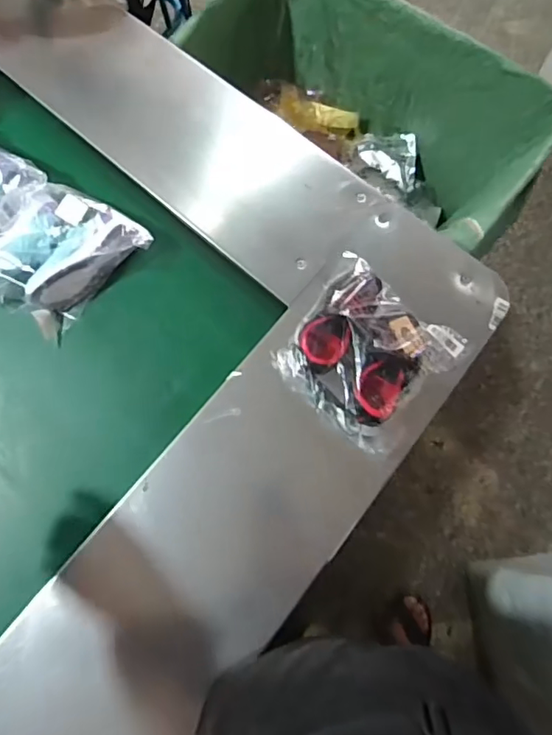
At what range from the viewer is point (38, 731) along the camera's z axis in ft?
2.229

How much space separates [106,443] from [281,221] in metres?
0.426

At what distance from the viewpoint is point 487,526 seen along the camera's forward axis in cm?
148.6

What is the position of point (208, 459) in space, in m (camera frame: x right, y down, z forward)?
(-0.093, 0.113, 0.757)

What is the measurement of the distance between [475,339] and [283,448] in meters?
0.319

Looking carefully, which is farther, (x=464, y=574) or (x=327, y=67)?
(x=464, y=574)

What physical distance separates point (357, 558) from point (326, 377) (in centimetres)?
79.4

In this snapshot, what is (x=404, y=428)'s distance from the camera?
754mm

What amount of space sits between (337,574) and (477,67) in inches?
44.39

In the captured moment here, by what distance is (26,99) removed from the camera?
0.845m

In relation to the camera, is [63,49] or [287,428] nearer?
[287,428]

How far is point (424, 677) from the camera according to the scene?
18.53 inches

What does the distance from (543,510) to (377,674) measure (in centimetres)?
115.2

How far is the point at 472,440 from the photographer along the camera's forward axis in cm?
154.2

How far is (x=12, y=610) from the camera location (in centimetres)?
74.7

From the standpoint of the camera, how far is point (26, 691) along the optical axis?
688mm

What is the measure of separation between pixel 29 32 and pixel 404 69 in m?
0.811

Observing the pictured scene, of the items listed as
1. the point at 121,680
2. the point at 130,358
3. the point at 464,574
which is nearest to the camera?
the point at 121,680

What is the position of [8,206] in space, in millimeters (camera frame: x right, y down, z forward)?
(-419, -253, 787)

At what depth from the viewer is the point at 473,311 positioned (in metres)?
0.812

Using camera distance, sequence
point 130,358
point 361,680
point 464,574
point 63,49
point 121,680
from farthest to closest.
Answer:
point 464,574, point 63,49, point 130,358, point 121,680, point 361,680

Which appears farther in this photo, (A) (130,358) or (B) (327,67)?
(B) (327,67)

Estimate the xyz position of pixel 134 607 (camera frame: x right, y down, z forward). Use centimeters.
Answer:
(-17.6, 28.1, 72.5)
